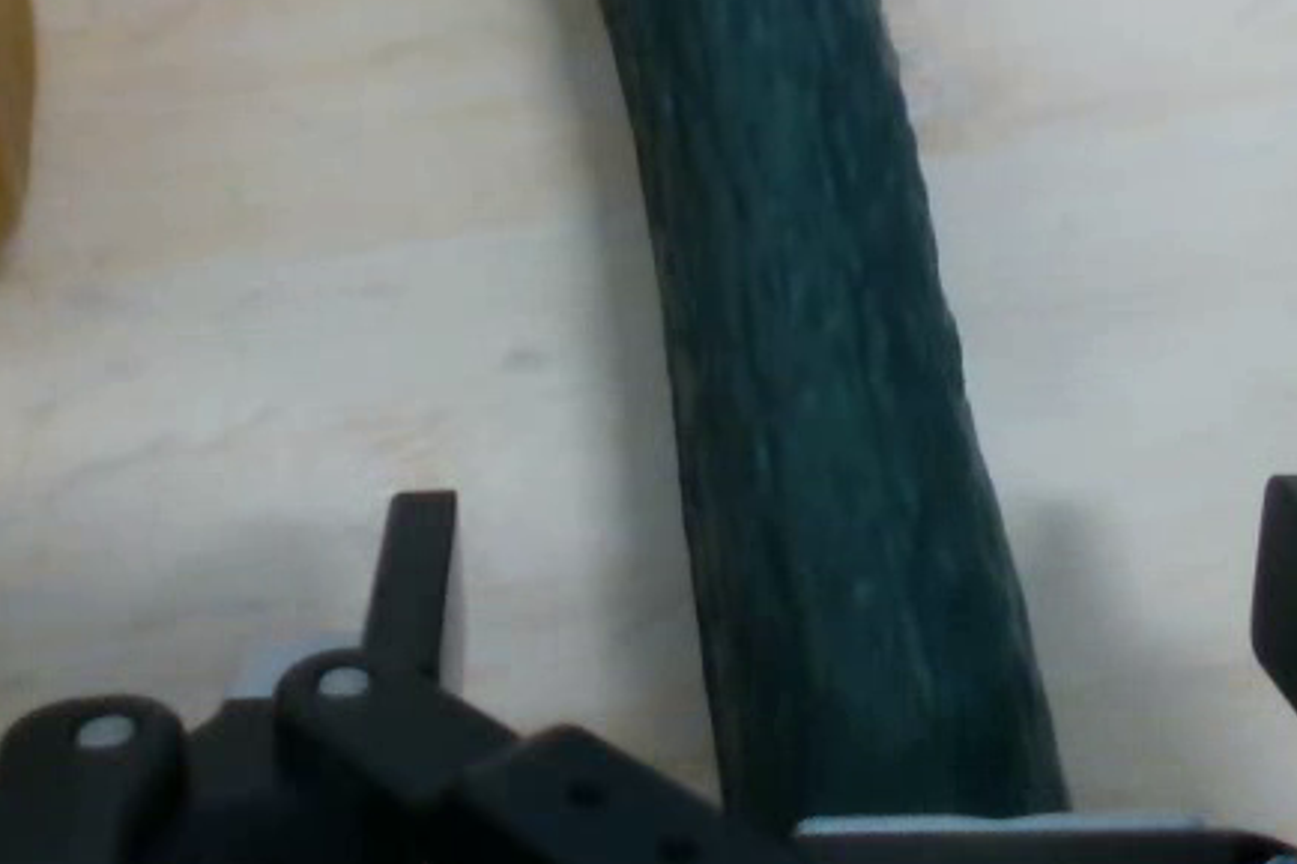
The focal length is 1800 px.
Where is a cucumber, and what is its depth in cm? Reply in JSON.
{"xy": [874, 686], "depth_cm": 18.8}
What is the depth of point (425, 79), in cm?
25.5
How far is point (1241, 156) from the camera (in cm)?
25.4
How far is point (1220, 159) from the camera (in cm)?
25.4
